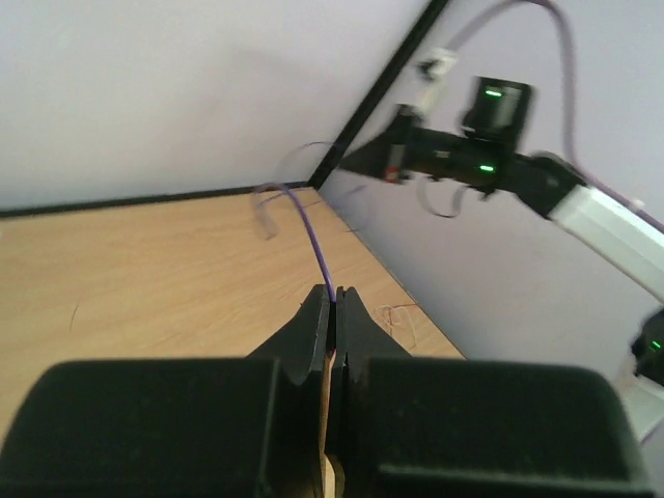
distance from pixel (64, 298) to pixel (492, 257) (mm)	784
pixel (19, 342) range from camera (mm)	437
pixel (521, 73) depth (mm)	775
